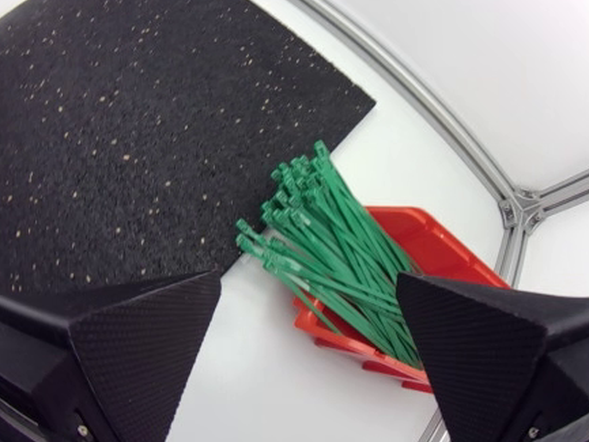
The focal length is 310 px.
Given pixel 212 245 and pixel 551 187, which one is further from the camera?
pixel 551 187

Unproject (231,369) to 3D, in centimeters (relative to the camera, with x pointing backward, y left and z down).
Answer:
(-29.4, 6.7, 15.6)

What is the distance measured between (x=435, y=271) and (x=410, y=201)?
13.9cm

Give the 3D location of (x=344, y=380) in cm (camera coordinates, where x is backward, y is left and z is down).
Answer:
(-33.2, -5.7, 19.1)

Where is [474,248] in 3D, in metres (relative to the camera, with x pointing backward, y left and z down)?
(-0.465, -0.305, 0.051)

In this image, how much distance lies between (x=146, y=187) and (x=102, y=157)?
65 mm

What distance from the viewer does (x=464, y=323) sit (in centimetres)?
6.4

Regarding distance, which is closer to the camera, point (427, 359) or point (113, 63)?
point (427, 359)

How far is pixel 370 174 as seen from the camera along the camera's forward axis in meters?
0.42

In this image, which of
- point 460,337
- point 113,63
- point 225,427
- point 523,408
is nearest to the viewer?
point 523,408

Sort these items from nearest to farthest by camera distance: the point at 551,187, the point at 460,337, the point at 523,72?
1. the point at 460,337
2. the point at 523,72
3. the point at 551,187

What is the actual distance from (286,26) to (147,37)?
0.736 feet

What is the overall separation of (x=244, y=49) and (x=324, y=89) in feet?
0.43

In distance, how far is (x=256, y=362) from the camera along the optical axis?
12.03 inches

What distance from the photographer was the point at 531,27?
29.1 centimetres

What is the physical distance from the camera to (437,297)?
0.256ft

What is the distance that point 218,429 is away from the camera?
0.27m

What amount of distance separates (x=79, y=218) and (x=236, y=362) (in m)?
0.22

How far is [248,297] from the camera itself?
0.32 meters

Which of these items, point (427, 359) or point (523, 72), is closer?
point (427, 359)

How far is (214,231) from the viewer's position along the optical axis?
318mm

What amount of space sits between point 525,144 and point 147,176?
606 millimetres

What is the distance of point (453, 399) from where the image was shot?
6.6cm
